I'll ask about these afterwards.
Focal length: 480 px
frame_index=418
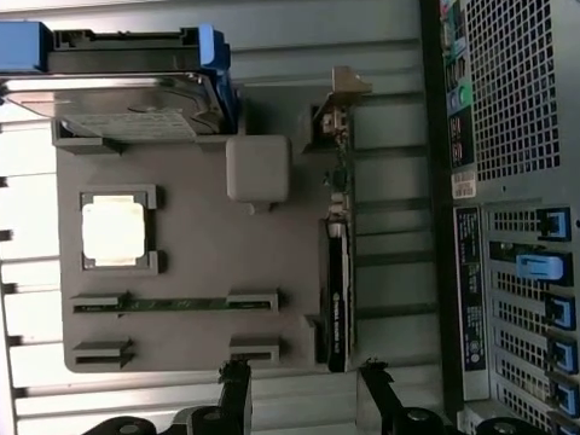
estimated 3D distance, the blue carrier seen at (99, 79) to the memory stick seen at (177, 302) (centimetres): 18.0
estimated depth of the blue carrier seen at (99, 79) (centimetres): 20.2
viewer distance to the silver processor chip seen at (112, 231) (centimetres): 33.0
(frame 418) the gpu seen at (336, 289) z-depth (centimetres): 27.6
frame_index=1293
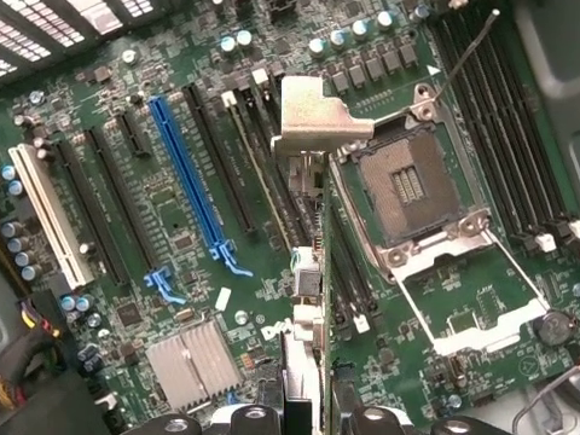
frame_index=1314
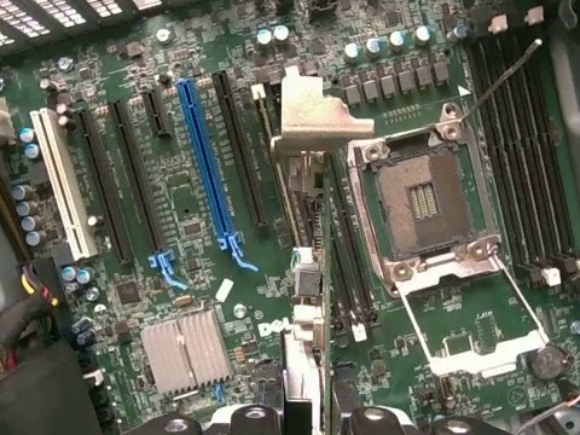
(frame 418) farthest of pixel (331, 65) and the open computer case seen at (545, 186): pixel (331, 65)
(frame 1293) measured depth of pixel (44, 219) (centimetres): 26.2
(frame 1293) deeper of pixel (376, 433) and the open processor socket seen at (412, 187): open processor socket seen at (412, 187)
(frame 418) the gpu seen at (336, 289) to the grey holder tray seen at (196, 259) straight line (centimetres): 12.0
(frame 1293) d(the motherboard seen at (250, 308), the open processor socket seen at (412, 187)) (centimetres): 11.9
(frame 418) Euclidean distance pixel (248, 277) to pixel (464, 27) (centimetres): 22.1
